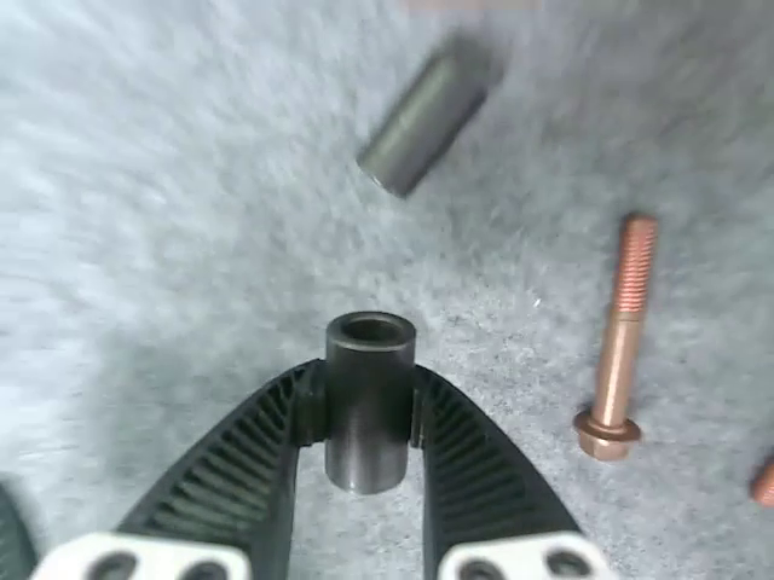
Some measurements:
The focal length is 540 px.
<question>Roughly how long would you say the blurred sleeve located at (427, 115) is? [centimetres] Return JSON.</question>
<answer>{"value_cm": 4.7}</answer>
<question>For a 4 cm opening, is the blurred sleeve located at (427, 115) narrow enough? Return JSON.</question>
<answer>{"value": true}</answer>
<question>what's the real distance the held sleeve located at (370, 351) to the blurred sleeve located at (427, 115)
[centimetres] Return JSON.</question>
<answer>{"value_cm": 6.4}</answer>
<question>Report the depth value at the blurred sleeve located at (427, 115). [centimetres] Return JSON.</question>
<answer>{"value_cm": 13.6}</answer>
